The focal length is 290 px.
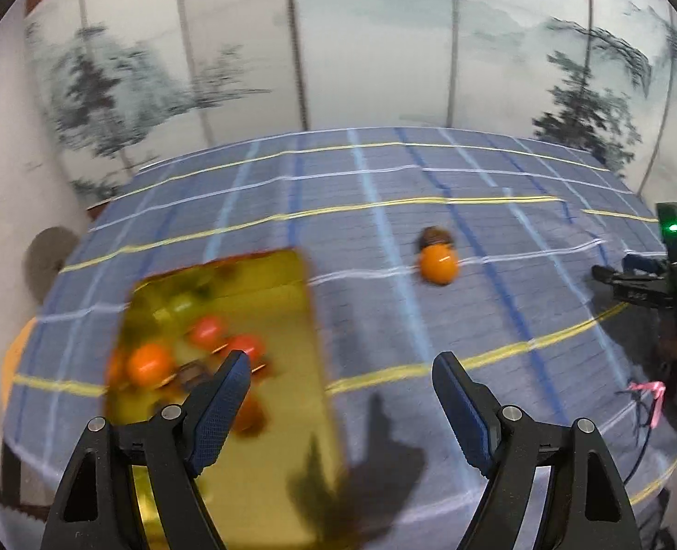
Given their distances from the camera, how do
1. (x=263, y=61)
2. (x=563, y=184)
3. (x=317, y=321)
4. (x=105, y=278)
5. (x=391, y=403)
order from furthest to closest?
(x=263, y=61) > (x=563, y=184) > (x=105, y=278) > (x=317, y=321) > (x=391, y=403)

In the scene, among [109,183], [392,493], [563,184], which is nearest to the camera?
[392,493]

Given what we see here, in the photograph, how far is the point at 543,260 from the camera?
0.278 metres

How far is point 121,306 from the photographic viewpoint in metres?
0.269

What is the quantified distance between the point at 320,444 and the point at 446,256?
0.193 m

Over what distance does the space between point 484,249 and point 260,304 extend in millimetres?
249

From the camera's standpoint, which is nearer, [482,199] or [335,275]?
[335,275]

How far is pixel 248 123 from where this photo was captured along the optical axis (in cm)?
92.2

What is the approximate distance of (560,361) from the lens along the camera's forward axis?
19.4 cm

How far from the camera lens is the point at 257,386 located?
0.208 meters

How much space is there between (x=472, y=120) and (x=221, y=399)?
1.058 m

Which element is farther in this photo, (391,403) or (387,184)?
(387,184)

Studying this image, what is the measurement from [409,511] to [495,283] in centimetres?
22.5

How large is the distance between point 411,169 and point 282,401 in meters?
0.385

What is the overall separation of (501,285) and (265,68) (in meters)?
0.938

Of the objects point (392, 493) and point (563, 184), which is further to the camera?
point (563, 184)

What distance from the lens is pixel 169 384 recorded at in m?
0.206

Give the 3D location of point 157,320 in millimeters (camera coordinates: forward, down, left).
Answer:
(248, 47, 187)

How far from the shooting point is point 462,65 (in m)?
0.672

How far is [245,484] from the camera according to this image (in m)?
0.153

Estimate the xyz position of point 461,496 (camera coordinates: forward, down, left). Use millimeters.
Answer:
(137, 152, -84)

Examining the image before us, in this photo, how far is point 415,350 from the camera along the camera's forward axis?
221mm

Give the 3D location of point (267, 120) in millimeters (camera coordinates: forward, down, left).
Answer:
(890, -553, 255)
